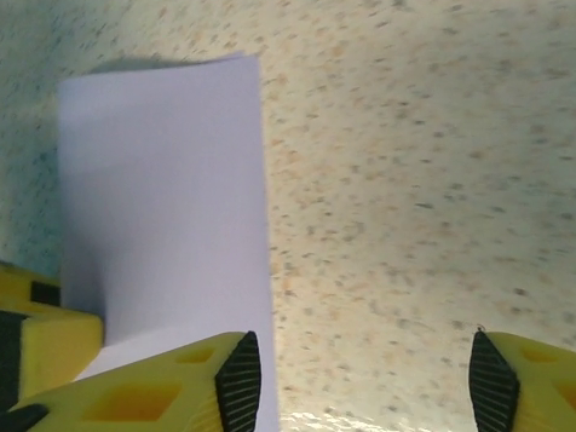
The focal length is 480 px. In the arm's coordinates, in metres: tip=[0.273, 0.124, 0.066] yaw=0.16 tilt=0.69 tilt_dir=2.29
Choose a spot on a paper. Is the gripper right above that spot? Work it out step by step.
Paper: at (166, 257)
Going straight down, the gripper lands at: (440, 310)
Offset right in the image ≈ -0.114 m
Offset up in the image ≈ 0.015 m
Image right, in the arm's axes = (cos(yaw), sin(yaw)) = (cos(0.16), sin(0.16)) = (0.987, 0.159)
Image up, in the arm's axes = (-sin(yaw), cos(yaw)) = (-0.159, 0.987)
Move = offset right * image right + offset up * image up = -0.114 * (0.987, 0.159) + 0.015 * (-0.159, 0.987) = (-0.115, -0.003) m
Target = tip + move = (0.273, 0.124) + (-0.115, -0.003) = (0.158, 0.121) m
Length of the move = sqrt((-0.115)^2 + (-0.003)^2) = 0.115 m
Lined up (within 0.02 m)? 0.115 >= 0.02, so no
